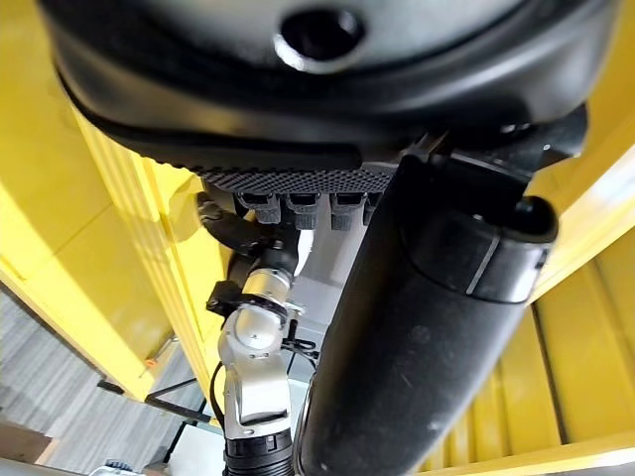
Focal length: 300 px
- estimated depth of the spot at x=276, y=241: 36.9 cm
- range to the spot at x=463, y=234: 5.1 cm
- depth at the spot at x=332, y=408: 7.6 cm
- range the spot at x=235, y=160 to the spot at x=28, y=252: 70.5 cm
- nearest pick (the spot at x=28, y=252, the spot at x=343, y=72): the spot at x=343, y=72
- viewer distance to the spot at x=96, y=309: 72.2 cm
